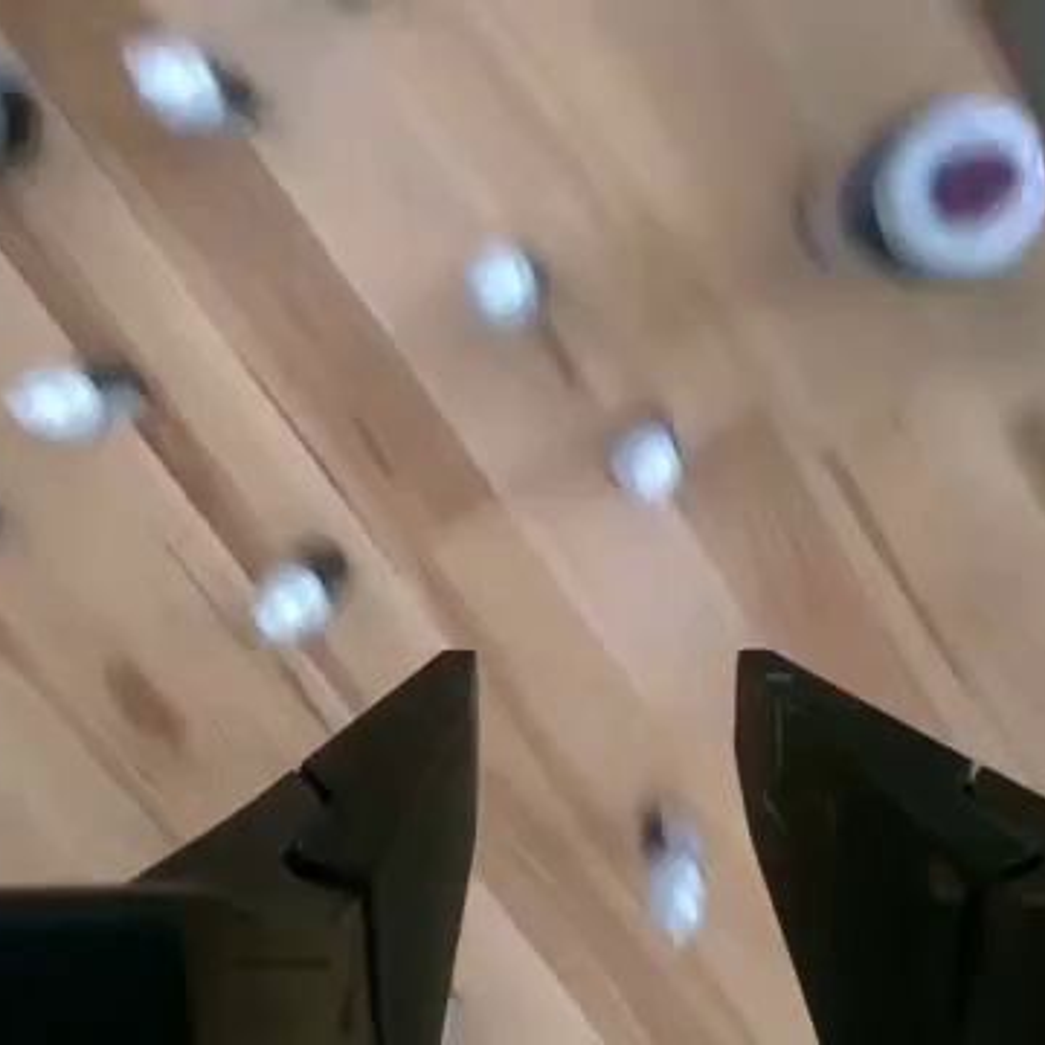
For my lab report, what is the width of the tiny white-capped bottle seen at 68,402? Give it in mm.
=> 23mm
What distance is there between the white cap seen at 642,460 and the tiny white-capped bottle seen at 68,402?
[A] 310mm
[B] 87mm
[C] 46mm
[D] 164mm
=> D
